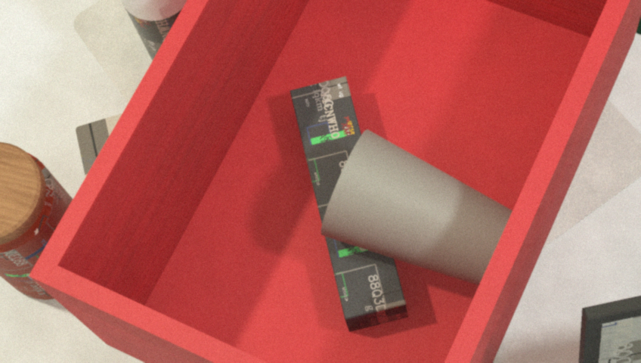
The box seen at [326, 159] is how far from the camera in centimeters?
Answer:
It's about 86.7 centimeters away.
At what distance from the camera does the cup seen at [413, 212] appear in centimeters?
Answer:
Its depth is about 77.6 centimeters.
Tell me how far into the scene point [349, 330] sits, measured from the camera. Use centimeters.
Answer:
Estimated at 84.9 centimeters.
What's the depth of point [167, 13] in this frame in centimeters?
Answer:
It's about 85.7 centimeters away.
